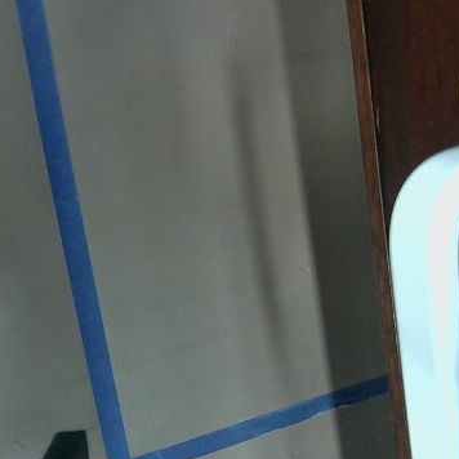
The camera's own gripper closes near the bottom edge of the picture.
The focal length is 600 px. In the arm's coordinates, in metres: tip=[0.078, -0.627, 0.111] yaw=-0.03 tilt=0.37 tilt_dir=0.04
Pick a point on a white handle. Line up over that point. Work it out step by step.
White handle: at (436, 197)
Where the gripper would land: (158, 337)
Gap right in the picture ≈ 0.027 m
Gap up in the picture ≈ 0.065 m
Picture right, in the arm's axes = (cos(yaw), sin(yaw)) = (cos(-0.03), sin(-0.03)) = (1.000, -0.030)
Picture up, in the arm's axes = (-sin(yaw), cos(yaw)) = (0.030, 1.000)
Move = gap right * picture right + gap up * picture up = 0.027 * (1.000, -0.030) + 0.065 * (0.030, 1.000) = (0.029, 0.064) m
Target = tip + move = (0.078, -0.627) + (0.029, 0.064) = (0.107, -0.563) m
Distance to move = sqrt(0.029^2 + 0.064^2) = 0.070 m
Lined up to begin with (within 0.02 m)? 0.070 >= 0.02, so no
